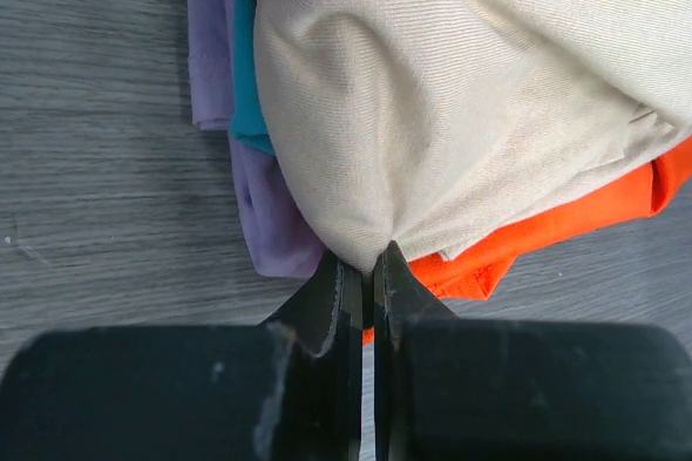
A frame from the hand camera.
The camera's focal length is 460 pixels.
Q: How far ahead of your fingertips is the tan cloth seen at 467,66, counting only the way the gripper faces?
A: 1.9 centimetres
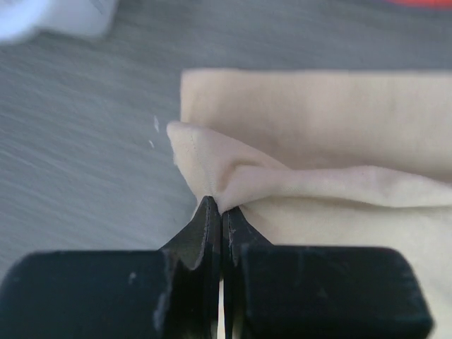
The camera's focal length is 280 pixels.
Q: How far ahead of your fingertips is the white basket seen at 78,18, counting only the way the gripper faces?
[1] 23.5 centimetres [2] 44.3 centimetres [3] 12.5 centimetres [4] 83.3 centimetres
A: 3
